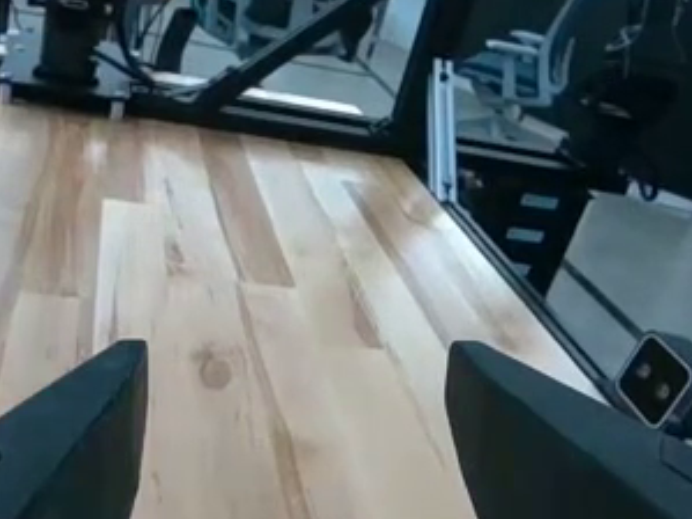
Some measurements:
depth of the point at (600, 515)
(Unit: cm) 7.5 centimetres
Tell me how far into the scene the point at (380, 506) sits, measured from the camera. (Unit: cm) 35.0 centimetres
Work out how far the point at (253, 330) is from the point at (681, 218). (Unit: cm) 415.9 centimetres
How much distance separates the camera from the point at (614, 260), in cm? 341.5 centimetres
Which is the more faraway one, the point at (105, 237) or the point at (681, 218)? the point at (681, 218)
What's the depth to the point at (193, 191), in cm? 61.1 centimetres
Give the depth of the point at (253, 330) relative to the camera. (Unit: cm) 45.0 centimetres
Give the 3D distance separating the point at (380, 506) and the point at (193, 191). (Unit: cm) 34.2 centimetres
